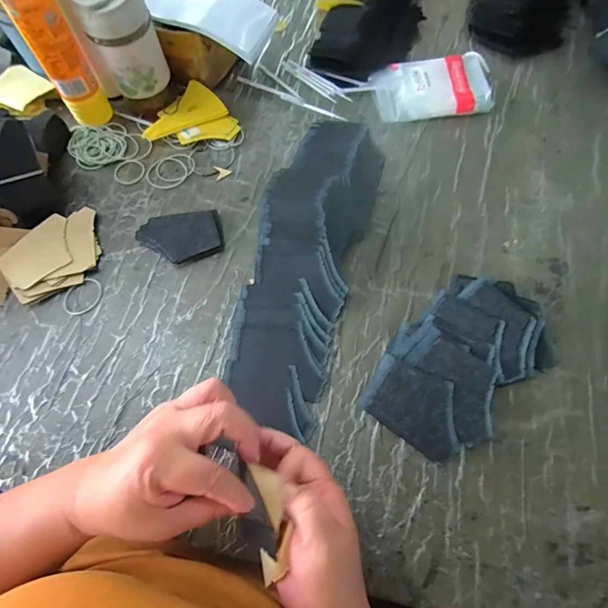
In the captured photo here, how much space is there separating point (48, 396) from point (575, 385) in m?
0.565

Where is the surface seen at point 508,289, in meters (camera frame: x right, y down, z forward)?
(0.245, -0.018, 0.441)

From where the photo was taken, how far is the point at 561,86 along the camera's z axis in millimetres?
572

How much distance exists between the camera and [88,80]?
49.5 centimetres

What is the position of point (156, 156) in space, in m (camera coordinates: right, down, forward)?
(-0.211, -0.211, 0.527)

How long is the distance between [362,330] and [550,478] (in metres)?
0.232

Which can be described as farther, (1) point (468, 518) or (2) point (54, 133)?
(2) point (54, 133)

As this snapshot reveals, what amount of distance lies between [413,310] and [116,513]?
1.126 ft

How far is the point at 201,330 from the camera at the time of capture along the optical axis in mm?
428

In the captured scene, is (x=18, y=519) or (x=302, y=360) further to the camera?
(x=302, y=360)

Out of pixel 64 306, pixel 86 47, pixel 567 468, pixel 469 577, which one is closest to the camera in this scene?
pixel 469 577

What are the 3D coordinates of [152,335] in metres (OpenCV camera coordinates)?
(-0.175, 0.036, 0.425)

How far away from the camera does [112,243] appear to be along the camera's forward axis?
0.473 metres

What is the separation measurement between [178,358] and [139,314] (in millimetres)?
74

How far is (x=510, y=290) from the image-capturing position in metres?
0.440

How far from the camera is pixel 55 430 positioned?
0.379m

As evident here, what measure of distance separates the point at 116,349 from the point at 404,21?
65.3 cm

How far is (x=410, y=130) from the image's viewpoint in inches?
21.48

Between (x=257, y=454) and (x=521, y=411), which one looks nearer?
(x=257, y=454)

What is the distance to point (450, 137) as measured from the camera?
53.8 cm

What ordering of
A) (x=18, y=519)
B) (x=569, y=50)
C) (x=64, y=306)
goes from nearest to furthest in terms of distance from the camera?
1. (x=18, y=519)
2. (x=64, y=306)
3. (x=569, y=50)

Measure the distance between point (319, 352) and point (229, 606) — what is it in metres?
0.237

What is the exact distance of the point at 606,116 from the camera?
1.780 feet
